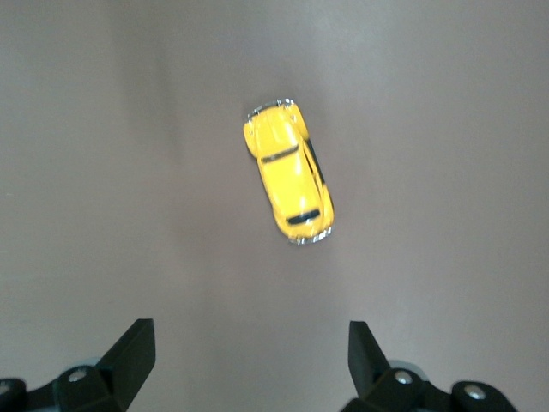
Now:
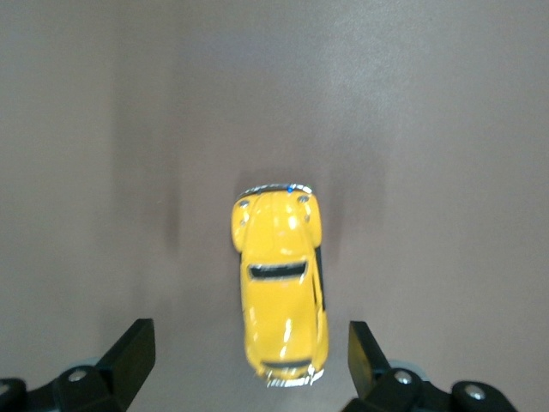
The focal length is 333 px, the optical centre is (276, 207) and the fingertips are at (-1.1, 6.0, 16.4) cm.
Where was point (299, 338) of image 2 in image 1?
[306, 193]
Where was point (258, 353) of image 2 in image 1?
[282, 210]
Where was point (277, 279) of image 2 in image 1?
[280, 159]
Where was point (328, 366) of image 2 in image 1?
[336, 224]
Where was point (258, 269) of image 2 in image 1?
[268, 158]
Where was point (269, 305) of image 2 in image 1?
[280, 176]
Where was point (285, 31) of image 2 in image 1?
out of view
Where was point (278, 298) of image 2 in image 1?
[284, 169]
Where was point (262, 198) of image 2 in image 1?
[260, 115]
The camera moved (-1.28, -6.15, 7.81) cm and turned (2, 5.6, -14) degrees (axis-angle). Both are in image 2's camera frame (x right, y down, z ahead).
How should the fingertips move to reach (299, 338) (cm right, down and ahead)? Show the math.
Same point in image 1: (306, 193)
Lens distortion: small
Without the rotation = (306, 193) rotated by (-2, -5.6, 14) degrees = (275, 208)
Shift in y = 208 − 338 = -130 px
Pixels from centre = 208 − 207 = 1 px
Depth = (focal length × move down − pixels from centre × move ahead) ÷ shift = (333 × (-6.15) − 1 × 7.81) ÷ (-130) = (-2047.95 − 7.81) ÷ (-130) = -2055.76 ÷ (-130) = 15.8 cm
Right of the camera = (x − centre x) × depth ÷ focal length = (299 − 276) × 15.8 ÷ 333 = 1.1 cm
Down from the camera = (y − centre y) × depth ÷ focal length = (338 − 207) × 15.8 ÷ 333 = 6.2 cm
Offset = (right, down, depth) − fingertips = (1.1, 6.2, 15.8) − (-1.1, 6.0, 16.4) = (2.2, 0.2, -0.6) cm
Between the fingers? maybe
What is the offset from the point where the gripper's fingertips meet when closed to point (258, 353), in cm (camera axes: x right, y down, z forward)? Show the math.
Same point in image 1: (282, 210)
Lens distortion: small
Without the rotation = (282, 210) rotated by (-2, -5.6, 14) degrees = (247, 219)
Shift in y = 219 − 353 = -134 px
Pixels from centre = 219 − 207 = 12 px
Depth = (focal length × move down − pixels from centre × move ahead) ÷ shift = (333 × (-6.15) − 12 × 7.81) ÷ (-134) = (-2047.95 − 93.72) ÷ (-134) = -2141.67 ÷ (-134) = 16.0 cm
Right of the camera = (x − centre x) × depth ÷ focal length = (258 − 276) × 16.0 ÷ 333 = -0.9 cm
Down from the camera = (y − centre y) × depth ÷ focal length = (353 − 207) × 16.0 ÷ 333 = 7.0 cm
Offset = (right, down, depth) − fingertips = (-0.9, 7.0, 16.0) − (-1.1, 6.0, 16.4) = (0.2, 1.0, -0.4) cm
Between the fingers? maybe
